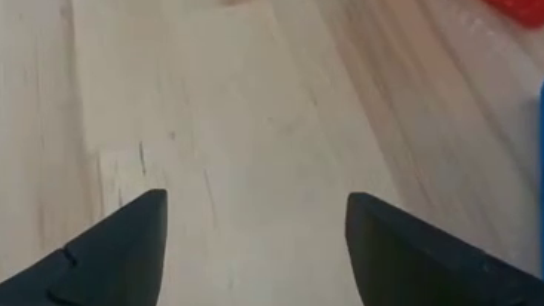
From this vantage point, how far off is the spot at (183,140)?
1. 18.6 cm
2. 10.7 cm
1
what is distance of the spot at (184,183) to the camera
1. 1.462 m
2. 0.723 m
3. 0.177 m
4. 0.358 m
3
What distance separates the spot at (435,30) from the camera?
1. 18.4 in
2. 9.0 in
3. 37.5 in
2
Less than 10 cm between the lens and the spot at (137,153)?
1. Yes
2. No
2
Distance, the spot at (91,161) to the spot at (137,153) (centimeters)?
1.7 cm.
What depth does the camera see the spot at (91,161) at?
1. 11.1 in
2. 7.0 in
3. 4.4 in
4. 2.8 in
2
